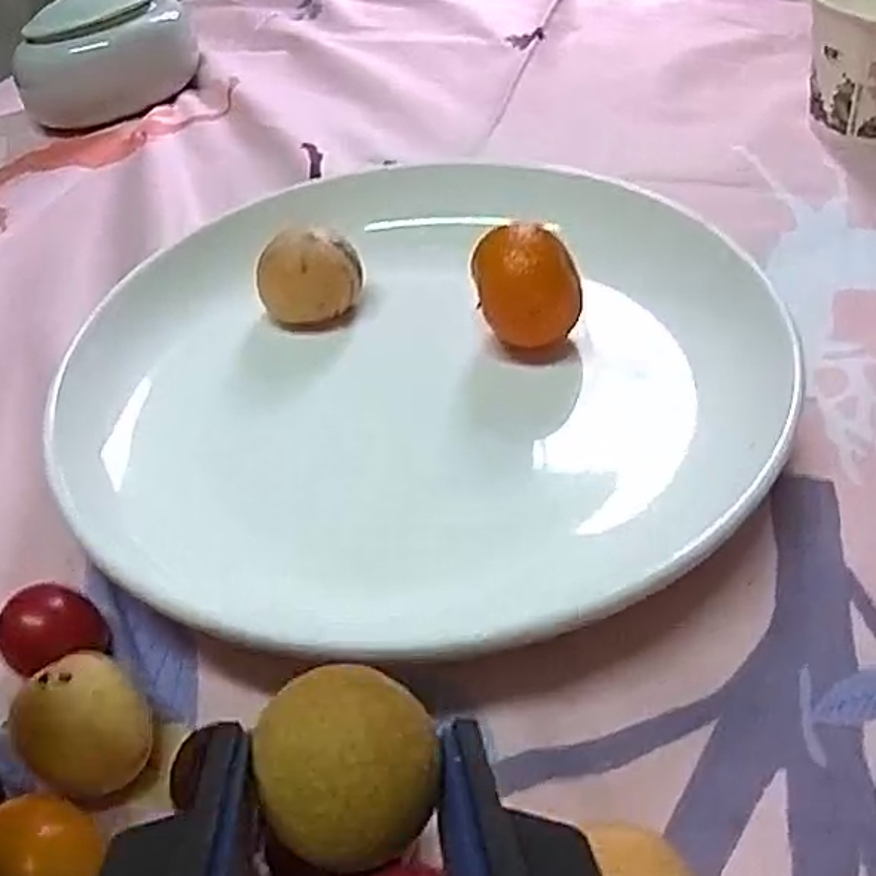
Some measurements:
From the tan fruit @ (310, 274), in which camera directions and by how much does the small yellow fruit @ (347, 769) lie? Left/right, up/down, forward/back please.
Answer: Right 1.6 centimeters / down 12.3 centimeters / back 23.1 centimeters.
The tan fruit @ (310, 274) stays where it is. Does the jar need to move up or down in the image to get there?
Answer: Down.
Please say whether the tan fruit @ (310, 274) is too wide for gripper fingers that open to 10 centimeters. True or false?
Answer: False.
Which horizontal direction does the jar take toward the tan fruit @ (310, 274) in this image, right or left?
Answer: Right.
